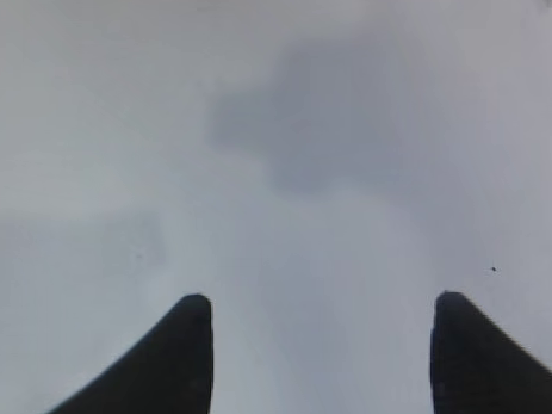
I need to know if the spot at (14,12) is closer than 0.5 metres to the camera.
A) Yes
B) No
A
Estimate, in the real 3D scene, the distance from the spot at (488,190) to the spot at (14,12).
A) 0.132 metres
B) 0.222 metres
B
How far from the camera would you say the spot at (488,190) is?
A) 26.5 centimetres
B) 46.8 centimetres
A
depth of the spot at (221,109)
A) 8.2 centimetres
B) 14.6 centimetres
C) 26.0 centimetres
C
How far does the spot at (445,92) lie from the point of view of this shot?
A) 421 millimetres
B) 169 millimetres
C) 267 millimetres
C
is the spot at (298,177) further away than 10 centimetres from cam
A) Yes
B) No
A
